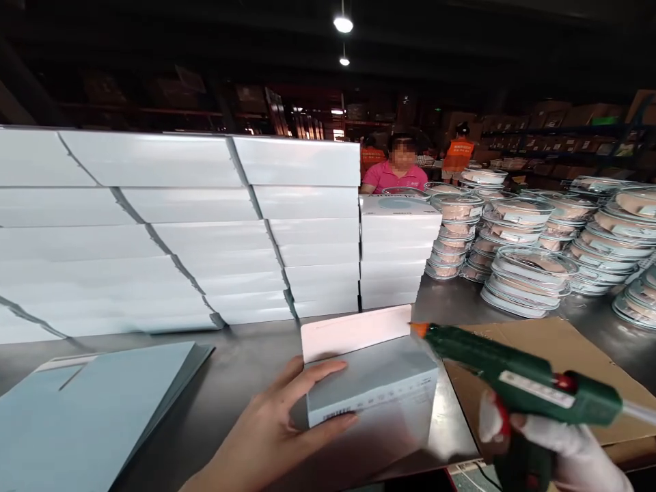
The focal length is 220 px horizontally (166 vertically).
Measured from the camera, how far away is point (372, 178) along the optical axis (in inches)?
54.49

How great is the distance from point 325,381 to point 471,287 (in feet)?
1.796

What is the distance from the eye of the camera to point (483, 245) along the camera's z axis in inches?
20.27

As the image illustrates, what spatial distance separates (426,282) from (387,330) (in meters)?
0.435

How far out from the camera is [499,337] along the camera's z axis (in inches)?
14.97

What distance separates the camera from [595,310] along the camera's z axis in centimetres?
42.5

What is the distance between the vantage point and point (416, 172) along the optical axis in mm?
1326

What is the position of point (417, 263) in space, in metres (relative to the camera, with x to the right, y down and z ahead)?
(0.183, 0.048, 0.422)

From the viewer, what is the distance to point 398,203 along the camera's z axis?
391 millimetres

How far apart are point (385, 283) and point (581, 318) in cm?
64.0

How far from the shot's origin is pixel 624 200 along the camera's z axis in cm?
30.0

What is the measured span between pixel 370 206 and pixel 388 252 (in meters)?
0.119

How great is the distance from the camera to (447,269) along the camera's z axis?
580 mm

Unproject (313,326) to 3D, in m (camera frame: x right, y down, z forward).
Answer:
(-0.014, 0.118, 0.254)

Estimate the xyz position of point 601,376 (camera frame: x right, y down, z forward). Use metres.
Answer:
(0.499, 0.329, 0.273)

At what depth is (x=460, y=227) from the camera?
1.596 ft
